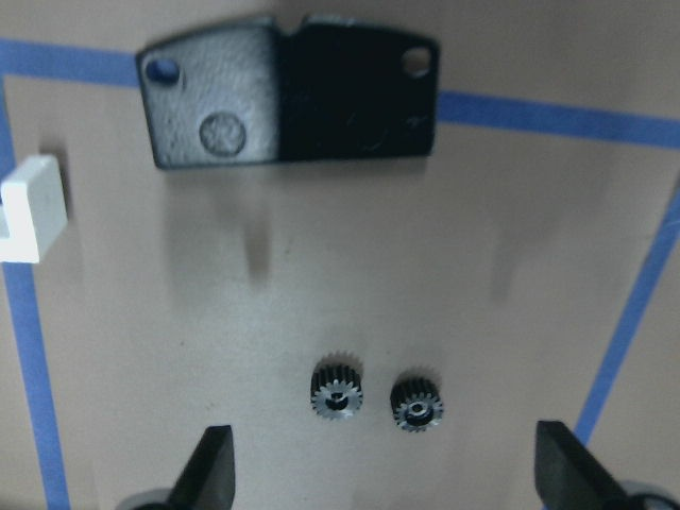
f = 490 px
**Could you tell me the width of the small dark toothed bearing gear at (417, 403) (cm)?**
2 centimeters

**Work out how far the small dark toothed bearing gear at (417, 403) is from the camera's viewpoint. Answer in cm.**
21 centimeters

